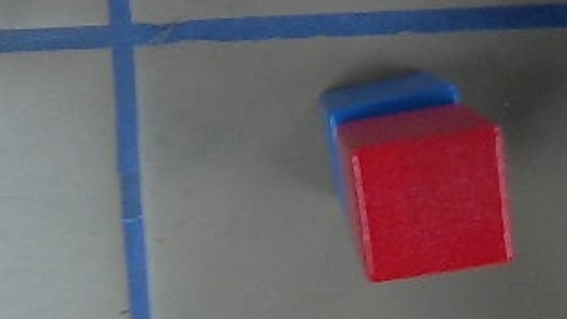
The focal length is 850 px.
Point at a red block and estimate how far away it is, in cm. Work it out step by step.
Position in the image: (425, 168)
Edges: (416, 112), (440, 272)
Span in pixels = √((440 - 416)² + (272 - 112)²) = 162 px
Physical span ≈ 5.9 cm
Depth = focal length · physical span / span in pixels = 850 · 5.9 / 162 = 31.0 cm
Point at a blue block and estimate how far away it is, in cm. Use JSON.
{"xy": [409, 92], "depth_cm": 32.7}
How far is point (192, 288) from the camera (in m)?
0.402
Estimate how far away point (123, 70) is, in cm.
37.6
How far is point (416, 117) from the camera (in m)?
0.310
